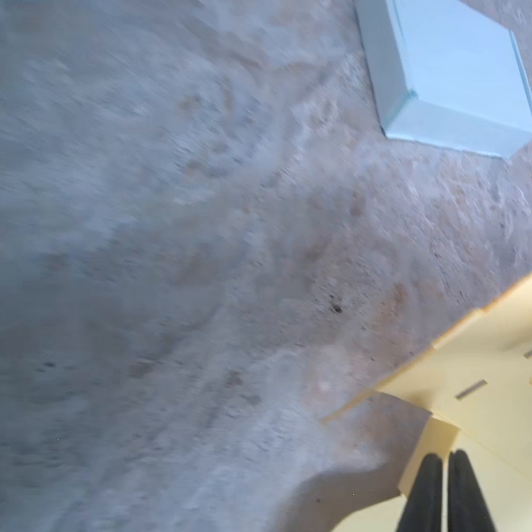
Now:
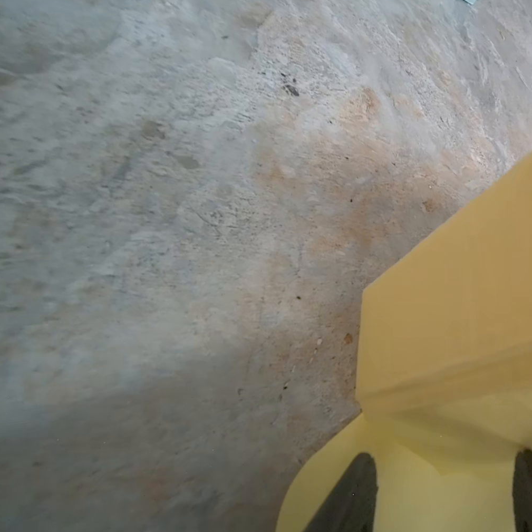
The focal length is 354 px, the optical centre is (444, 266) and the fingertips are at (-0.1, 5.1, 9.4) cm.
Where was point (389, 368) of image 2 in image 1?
out of view
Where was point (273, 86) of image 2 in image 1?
[323, 309]
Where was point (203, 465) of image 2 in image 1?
out of view
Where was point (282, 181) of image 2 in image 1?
[319, 397]
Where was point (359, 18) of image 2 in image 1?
[401, 216]
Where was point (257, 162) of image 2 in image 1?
[302, 384]
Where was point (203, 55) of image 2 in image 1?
[275, 300]
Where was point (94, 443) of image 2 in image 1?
out of view
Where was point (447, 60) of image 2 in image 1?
[475, 229]
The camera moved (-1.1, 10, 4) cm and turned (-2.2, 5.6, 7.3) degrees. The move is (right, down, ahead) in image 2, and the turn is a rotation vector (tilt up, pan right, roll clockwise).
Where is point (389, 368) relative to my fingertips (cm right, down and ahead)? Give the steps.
Same point in image 1: out of view, so can't triangulate
Depth by eye ≈ 10.7 cm
Right of the camera ≈ -1.6 cm
Down from the camera ≈ 2.9 cm
From the fingertips = (right, down, depth) - fingertips = (-1.6, 2.9, 10.7) - (-0.1, 5.1, 9.4) = (-1.5, -2.2, 1.3) cm
If I closed now, would that point be between the fingertips? no
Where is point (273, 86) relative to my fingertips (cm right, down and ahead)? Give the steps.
Same point in image 1: (323, 309)
Lens distortion: small
Without the rotation = (323, 309) rotated by (2.2, -5.6, -7.3) degrees = (290, 314)
Shift in y = 314 - 86 = 228 px
Pixels from centre = 314 - 266 = 48 px
Depth = (focal length · move down - pixels from centre · move ahead) / shift = (354 · 10 - 48 · 4) / 228 = (3540 - 192) / 228 = 3348 / 228 = 14.7 cm
Right of the camera ≈ -7.1 cm
Down from the camera ≈ -7.0 cm
From the fingertips = (right, down, depth) - fingertips = (-7.1, -7.0, 14.7) - (-0.1, 5.1, 9.4) = (-7.0, -12.1, 5.3) cm
If I closed now, would that point be between the fingertips? no
